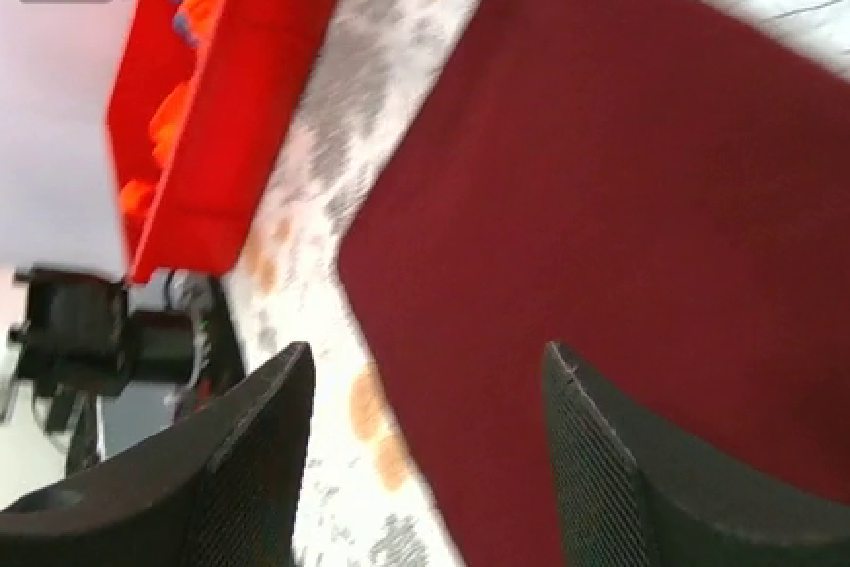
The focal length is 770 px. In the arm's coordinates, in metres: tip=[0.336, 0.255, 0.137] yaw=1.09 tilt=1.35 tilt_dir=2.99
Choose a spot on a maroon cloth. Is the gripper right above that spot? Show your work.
Maroon cloth: pixel (624, 180)
Spot straight below the gripper: (741, 394)
Offset right in the image ≈ -0.031 m
Offset up in the image ≈ 0.073 m
Image right, in the arm's axes = (cos(yaw), sin(yaw)) = (cos(1.09), sin(1.09)) = (0.462, 0.887)
Image up, in the arm's axes = (-sin(yaw), cos(yaw)) = (-0.887, 0.462)
Move = offset right × image right + offset up × image up = -0.031 × (0.462, 0.887) + 0.073 × (-0.887, 0.462) = (-0.079, 0.006) m
Target = tip + move = (0.336, 0.255) + (-0.079, 0.006) = (0.257, 0.261) m
Distance to move = √((-0.079)² + 0.006²) = 0.079 m
Lined up (within 0.02 m)? 0.079 ≥ 0.02, so no
